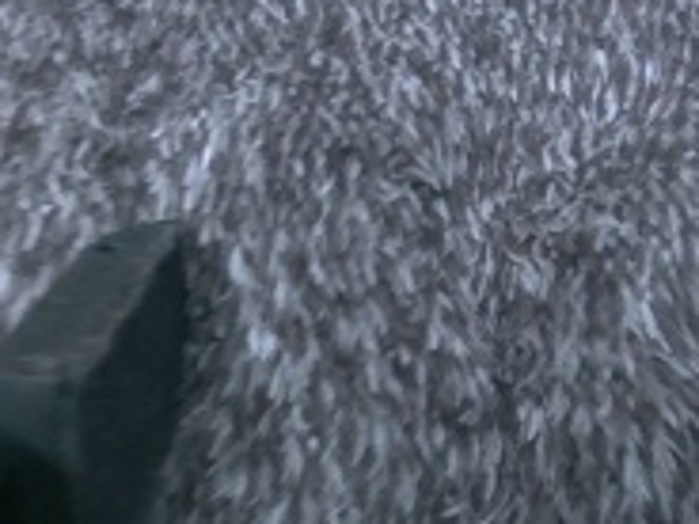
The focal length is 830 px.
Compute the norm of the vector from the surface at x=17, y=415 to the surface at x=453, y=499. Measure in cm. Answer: about 4.2 centimeters
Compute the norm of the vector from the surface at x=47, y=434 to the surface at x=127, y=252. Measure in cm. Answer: about 2.7 centimeters
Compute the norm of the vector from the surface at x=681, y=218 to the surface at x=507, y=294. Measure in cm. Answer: about 2.2 centimeters
